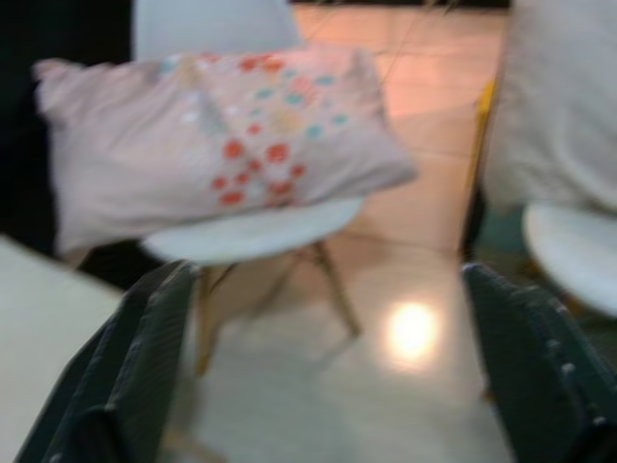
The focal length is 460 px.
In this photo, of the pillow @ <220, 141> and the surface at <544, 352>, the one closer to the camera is the surface at <544, 352>.
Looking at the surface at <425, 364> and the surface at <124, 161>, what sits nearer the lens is the surface at <124, 161>.
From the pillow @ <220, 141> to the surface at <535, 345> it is 0.63 metres.
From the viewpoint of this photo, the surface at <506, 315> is 0.09 metres away.
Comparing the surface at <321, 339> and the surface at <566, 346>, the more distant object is the surface at <321, 339>.
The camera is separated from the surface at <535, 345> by 0.08 metres.
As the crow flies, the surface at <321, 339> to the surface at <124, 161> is 0.58 metres.
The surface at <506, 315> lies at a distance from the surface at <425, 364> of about 0.93 metres.
